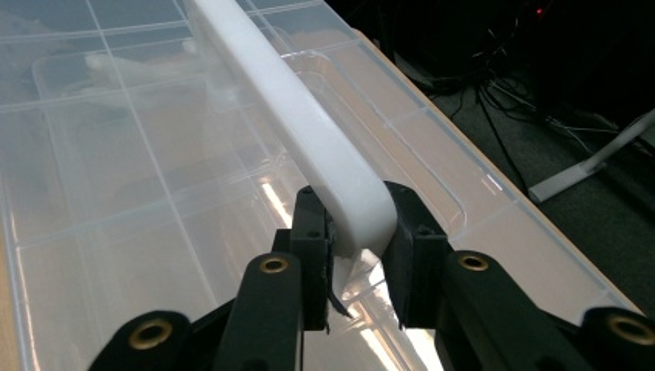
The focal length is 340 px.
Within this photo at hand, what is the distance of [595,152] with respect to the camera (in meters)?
1.50

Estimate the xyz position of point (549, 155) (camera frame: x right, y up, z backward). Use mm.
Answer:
(978, 132, -1468)

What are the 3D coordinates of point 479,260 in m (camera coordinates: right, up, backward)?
(0.033, -0.016, -0.073)

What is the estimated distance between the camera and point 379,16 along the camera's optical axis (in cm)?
134.6

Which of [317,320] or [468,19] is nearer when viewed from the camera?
[317,320]

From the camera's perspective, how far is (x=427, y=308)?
0.260ft

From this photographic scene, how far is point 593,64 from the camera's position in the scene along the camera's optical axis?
50.04 inches

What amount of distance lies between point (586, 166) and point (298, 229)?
1720 millimetres

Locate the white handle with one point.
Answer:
[300,116]

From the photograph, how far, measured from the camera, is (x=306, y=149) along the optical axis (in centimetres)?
9.4

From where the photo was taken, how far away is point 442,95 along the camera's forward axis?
5.212 feet

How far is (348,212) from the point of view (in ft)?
0.28

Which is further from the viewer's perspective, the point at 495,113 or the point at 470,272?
the point at 495,113

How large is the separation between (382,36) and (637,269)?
50.53 inches

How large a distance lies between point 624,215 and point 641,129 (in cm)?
34.7

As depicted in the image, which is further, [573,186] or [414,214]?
[573,186]

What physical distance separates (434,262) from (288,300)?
1.41 inches

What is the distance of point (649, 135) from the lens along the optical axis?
1222 millimetres
